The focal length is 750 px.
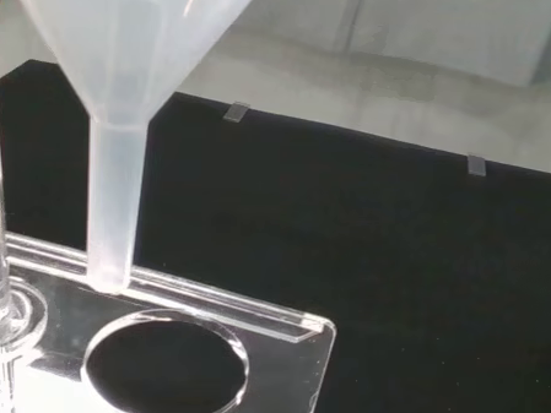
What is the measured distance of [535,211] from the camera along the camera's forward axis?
0.703m

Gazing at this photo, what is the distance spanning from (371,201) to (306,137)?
12.5 centimetres

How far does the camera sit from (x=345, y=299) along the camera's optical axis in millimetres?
549

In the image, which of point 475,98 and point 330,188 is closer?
point 330,188

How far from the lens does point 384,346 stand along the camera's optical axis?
1.675 ft

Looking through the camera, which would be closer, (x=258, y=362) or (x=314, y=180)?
(x=258, y=362)

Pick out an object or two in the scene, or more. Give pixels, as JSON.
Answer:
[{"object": "funnel", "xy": [131, 55]}]

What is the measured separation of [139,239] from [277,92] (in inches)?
20.52

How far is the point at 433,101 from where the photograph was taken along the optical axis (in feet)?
3.355

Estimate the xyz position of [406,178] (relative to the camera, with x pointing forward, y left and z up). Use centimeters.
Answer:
(72.4, -12.7, 2.7)

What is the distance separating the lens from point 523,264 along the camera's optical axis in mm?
622

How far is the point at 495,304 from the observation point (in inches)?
22.41

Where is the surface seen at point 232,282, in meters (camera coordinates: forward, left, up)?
(0.548, 0.032, -0.056)

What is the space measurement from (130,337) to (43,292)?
32mm

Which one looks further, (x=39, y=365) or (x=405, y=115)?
(x=405, y=115)

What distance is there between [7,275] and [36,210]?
39.1cm

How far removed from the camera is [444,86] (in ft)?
3.312

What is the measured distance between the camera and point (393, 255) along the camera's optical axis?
60.6cm
